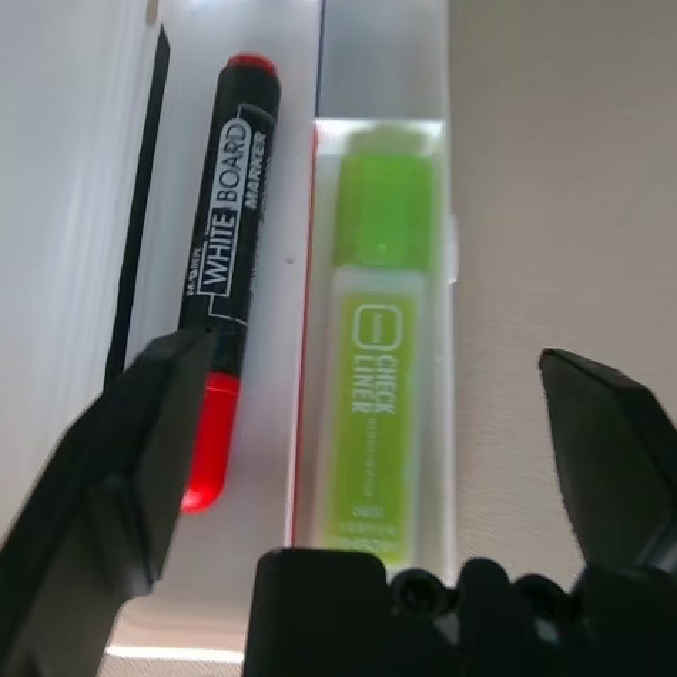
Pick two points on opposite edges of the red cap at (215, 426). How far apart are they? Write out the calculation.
Real span: about 3.3 cm
Endpoints: (199, 511), (226, 374)
Span in the image = sqrt((226 - 199)^2 + (511 - 374)^2) = 140 px
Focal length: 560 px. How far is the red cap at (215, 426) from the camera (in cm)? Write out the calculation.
Depth = focal length * real span / span in the image = 560 * 3.3 / 140 = 13.2 cm
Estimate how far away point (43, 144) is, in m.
0.135
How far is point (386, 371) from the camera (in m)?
0.136
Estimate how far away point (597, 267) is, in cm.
15.5
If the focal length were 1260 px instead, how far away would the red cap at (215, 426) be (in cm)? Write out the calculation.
Depth = focal length * real span / span in the image = 1260 * 3.3 / 140 = 29.7 cm
